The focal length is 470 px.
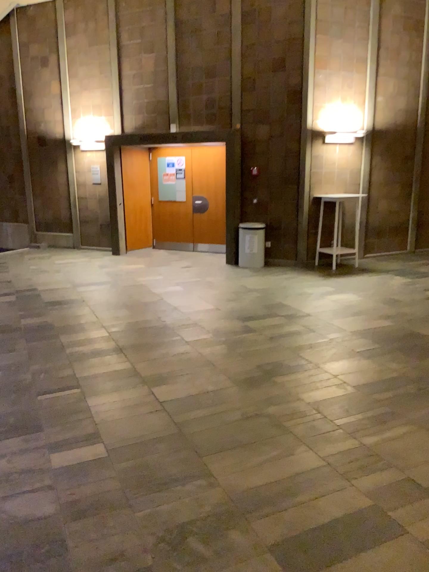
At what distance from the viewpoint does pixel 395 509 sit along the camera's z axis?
2.20 m

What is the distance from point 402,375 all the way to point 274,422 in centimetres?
127

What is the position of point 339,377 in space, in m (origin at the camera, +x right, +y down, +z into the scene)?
(0.97, 0.75, 3.64)

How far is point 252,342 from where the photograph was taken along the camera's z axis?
14.5ft

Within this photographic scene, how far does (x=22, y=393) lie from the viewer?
3420 millimetres

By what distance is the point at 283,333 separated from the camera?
4.63m

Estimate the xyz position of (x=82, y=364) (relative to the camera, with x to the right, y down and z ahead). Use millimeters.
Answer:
(-1084, 700, 3932)

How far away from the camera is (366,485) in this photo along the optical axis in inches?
93.5

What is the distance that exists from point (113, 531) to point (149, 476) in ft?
1.35

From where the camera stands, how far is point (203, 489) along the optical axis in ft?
7.73

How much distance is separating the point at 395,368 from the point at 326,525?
1968mm

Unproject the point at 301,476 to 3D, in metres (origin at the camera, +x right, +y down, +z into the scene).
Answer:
(0.45, 1.01, 2.45)

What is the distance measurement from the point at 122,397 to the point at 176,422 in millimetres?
527

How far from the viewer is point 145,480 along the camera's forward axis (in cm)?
243

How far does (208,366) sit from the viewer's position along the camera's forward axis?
3.89 metres

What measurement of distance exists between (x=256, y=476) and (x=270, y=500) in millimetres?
197

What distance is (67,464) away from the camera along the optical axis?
2.57 meters
